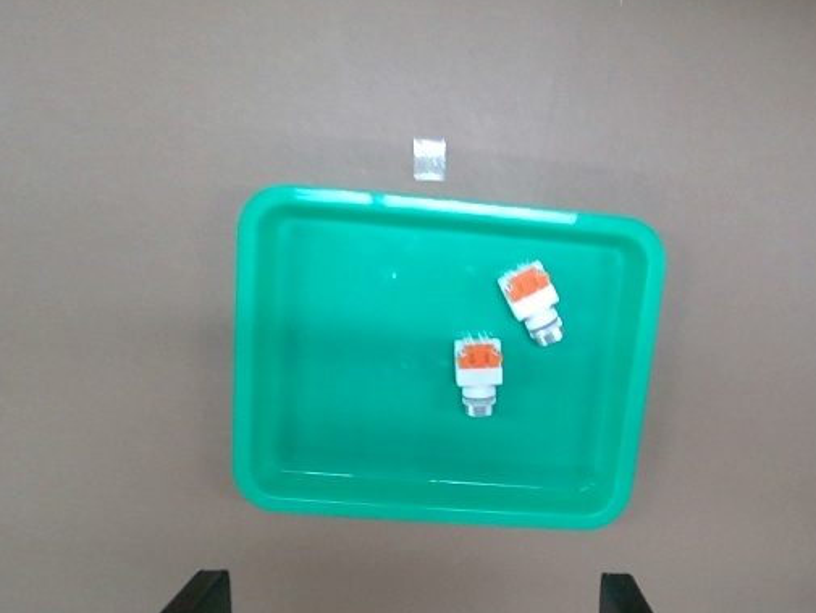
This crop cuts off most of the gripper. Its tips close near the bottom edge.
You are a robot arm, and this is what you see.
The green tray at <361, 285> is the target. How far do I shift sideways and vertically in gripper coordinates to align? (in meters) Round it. left by 0.07 m, up by 0.08 m
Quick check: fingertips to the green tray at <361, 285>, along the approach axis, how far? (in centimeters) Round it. approximately 35 cm
